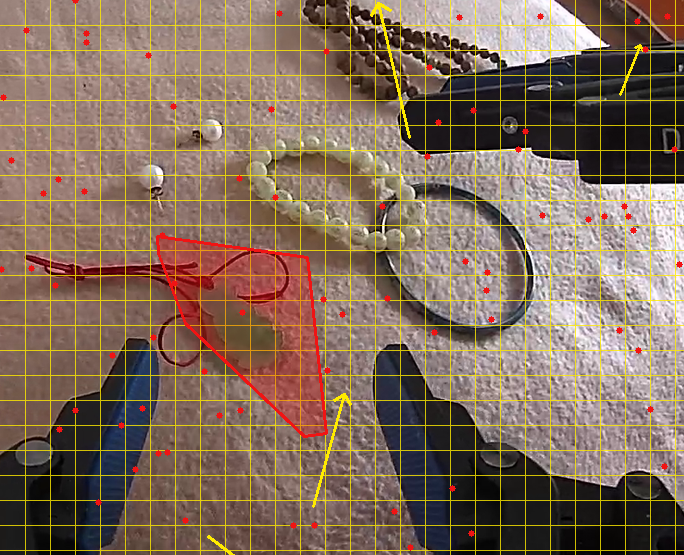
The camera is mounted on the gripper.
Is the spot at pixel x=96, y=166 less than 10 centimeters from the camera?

No

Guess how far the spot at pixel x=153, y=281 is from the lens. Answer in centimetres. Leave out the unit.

15.4

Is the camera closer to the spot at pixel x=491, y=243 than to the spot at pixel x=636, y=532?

No

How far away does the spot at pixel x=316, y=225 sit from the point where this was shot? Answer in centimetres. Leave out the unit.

18.2

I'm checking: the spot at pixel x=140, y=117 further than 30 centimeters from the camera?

No

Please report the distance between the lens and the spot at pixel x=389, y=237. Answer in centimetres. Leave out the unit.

18.6

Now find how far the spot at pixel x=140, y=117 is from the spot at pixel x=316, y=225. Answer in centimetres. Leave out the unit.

8.2

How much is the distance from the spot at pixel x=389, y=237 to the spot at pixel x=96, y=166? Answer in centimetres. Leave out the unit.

10.9

